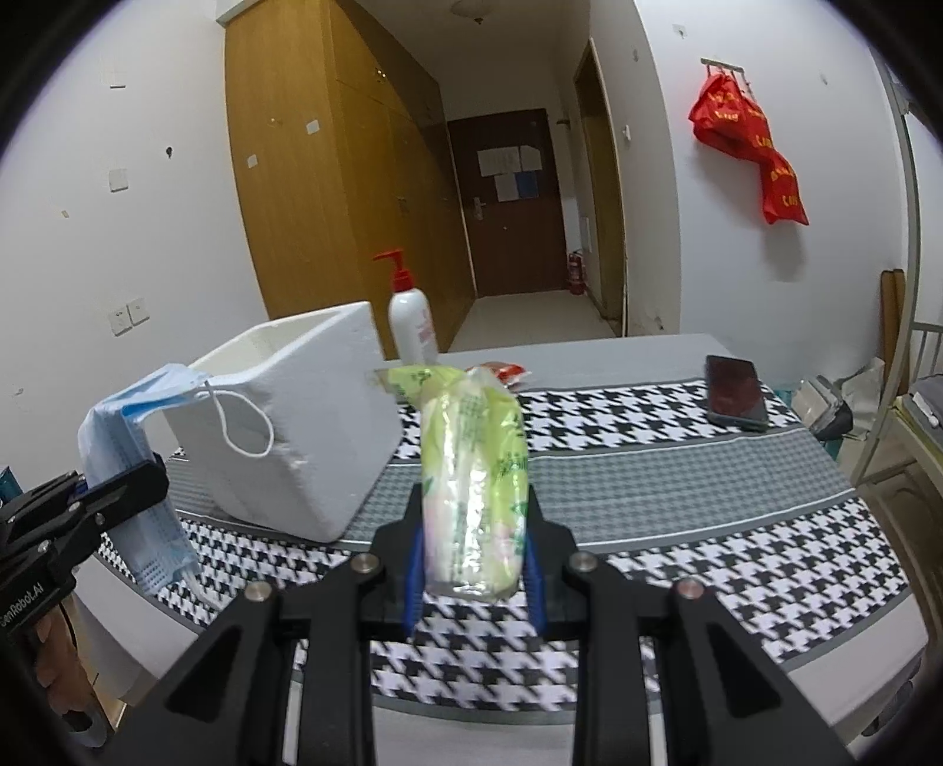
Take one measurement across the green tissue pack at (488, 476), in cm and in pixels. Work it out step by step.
Actual size ≈ 3.2 cm
Endpoints: (422, 489), (526, 469)
Size in the image = √((526 - 422)² + (489 - 469)²) = 106 px
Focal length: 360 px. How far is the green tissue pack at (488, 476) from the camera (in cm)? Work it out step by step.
Depth = focal length · actual size / size in the image = 360 · 3.2 / 106 = 10.9 cm
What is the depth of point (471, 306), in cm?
368.2
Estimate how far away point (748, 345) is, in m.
1.19
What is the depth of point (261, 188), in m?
1.24
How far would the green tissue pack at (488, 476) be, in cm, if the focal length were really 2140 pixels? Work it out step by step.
Depth = focal length · actual size / size in the image = 2140 · 3.2 / 106 = 64.6 cm
